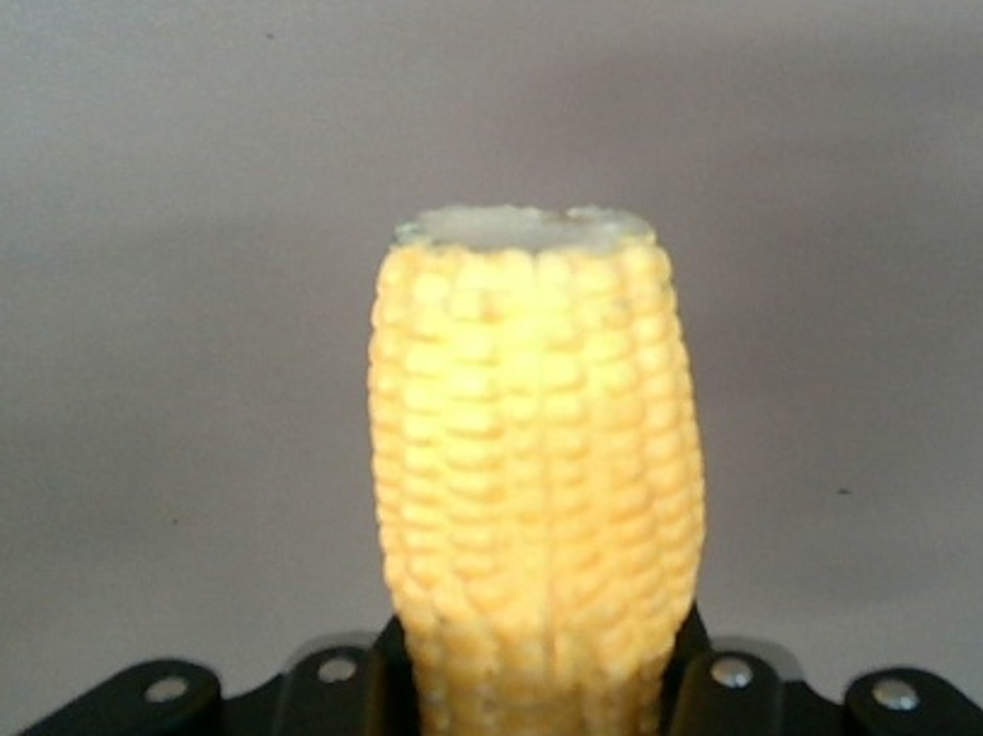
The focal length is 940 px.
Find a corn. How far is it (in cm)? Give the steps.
Location: (536, 441)
Edge pixels: (382, 530), (703, 512)
Size in the image = √((703 - 382)² + (530 - 512)²) = 322 px
Actual size ≈ 4.3 cm
Distance = focal length × actual size / size in the image = 940 × 4.3 / 322 = 12.6 cm
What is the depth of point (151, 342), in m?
0.270
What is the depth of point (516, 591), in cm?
11.7
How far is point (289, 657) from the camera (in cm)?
30.6
